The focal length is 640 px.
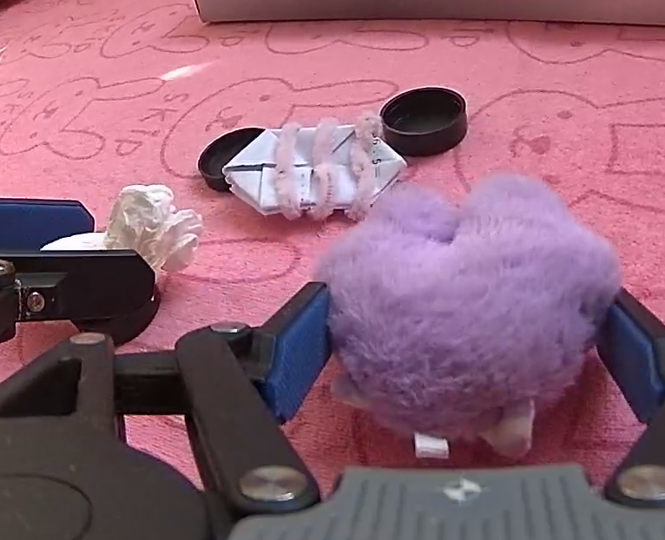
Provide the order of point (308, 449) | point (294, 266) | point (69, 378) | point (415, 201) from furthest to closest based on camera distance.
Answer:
point (294, 266) → point (308, 449) → point (415, 201) → point (69, 378)

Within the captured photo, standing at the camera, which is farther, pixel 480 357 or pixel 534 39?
pixel 534 39

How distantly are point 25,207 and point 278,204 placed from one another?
0.09 meters

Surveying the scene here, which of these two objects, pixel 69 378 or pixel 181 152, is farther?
pixel 181 152

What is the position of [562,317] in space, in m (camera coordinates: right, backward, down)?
(0.043, -0.118, 0.010)

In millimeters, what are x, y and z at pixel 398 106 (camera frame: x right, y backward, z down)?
(26, -253, -65)

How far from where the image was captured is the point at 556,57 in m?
0.27

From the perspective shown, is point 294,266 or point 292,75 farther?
point 292,75

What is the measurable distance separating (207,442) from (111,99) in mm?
315

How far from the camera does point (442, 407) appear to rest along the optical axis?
0.12m

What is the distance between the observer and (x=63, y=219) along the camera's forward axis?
21.6 cm

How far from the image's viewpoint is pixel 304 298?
0.13 m

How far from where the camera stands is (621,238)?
18.8 centimetres

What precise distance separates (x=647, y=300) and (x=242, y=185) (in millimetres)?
142

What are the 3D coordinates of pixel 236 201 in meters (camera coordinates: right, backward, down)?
(-0.037, -0.248, -0.025)

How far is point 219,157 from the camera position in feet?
0.88

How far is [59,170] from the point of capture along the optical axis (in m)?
0.30

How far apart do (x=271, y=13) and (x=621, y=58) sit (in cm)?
20.6

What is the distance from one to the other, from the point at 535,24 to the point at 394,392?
0.24 metres

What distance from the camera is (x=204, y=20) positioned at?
390 millimetres

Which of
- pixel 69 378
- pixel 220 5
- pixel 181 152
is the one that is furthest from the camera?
pixel 220 5

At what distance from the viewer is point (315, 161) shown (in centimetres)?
23.1

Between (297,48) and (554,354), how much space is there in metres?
0.26
